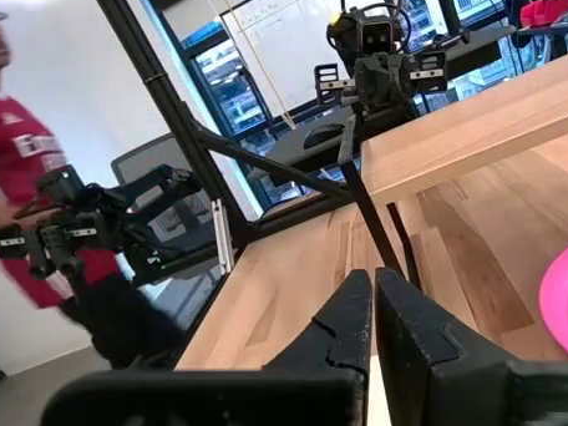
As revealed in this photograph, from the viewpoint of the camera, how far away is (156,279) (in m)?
0.911

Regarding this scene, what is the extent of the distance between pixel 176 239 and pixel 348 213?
0.422 m

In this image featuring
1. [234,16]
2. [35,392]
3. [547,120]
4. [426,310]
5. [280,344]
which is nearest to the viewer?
[426,310]

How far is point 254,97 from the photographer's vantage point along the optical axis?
356.8cm

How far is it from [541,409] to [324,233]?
0.654 m

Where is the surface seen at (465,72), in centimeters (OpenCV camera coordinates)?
(44.4, -34.4, 94.5)

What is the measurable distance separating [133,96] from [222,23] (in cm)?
97.4

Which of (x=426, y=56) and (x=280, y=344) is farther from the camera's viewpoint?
(x=426, y=56)

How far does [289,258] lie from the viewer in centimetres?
66.0

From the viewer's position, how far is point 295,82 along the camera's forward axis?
331.4cm

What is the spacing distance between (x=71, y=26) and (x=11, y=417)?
245.7 centimetres

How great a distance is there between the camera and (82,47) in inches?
111.04

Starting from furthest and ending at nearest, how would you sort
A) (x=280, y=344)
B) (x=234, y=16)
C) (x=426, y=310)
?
(x=234, y=16)
(x=280, y=344)
(x=426, y=310)

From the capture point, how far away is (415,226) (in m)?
0.548

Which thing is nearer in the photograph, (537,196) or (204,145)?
(537,196)

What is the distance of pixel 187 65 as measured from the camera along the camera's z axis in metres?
3.695

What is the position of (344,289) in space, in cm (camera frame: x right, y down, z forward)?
(1.4, 1.7, 8.9)

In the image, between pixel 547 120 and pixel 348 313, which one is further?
pixel 547 120

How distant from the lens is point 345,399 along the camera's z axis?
0.115 ft

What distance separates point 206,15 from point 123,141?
53.24 inches

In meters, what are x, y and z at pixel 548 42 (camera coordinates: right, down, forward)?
(1.642, -1.059, 2.329)

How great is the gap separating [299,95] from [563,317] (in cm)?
324.8

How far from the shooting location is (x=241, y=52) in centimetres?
334.8
